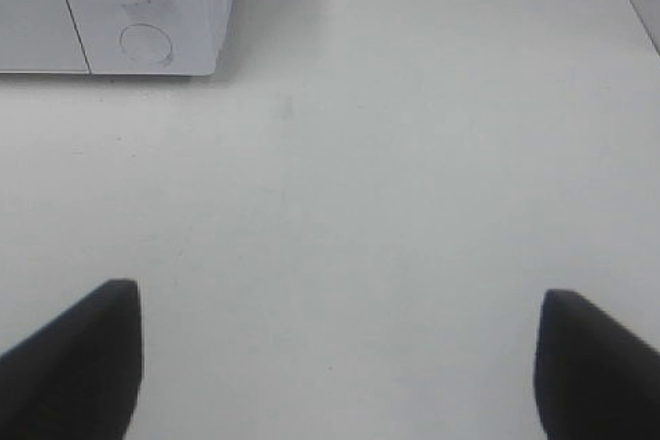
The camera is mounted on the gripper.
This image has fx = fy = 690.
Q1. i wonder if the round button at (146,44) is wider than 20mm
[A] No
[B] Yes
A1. [B]

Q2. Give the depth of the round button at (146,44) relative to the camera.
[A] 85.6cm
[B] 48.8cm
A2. [B]

